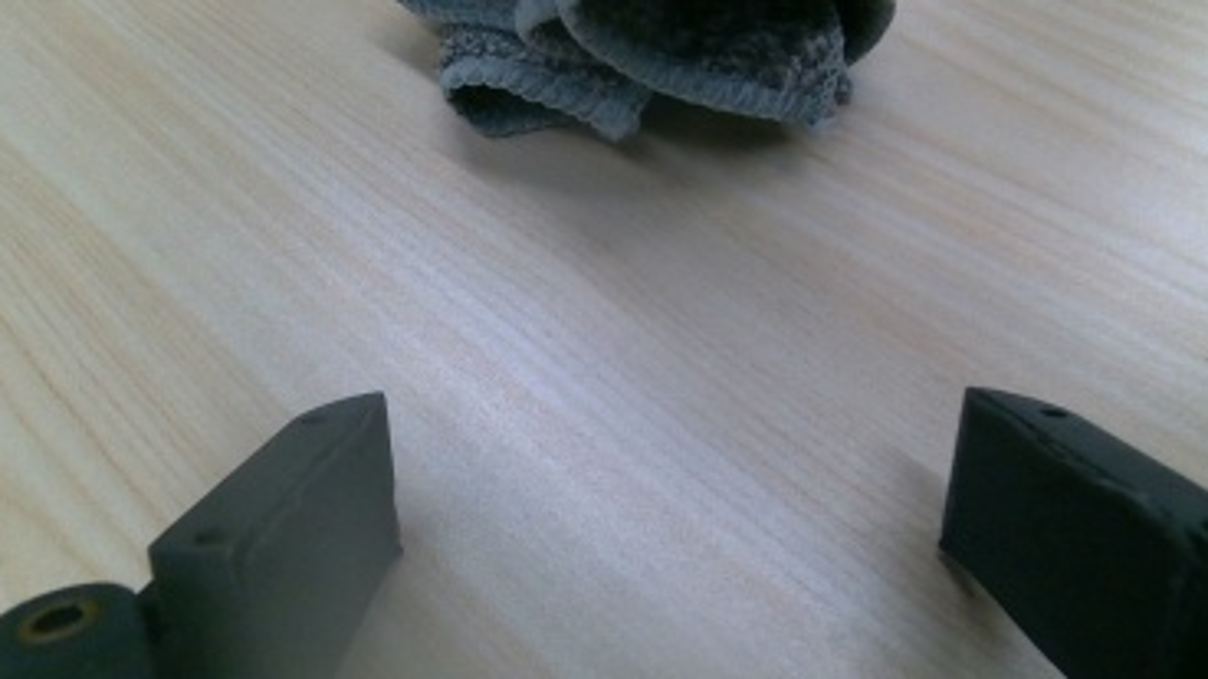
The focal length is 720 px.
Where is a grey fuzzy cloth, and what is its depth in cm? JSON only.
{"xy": [556, 60], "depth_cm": 12.6}
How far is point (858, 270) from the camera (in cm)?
12.4
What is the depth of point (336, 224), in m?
0.131
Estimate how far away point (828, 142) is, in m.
0.140
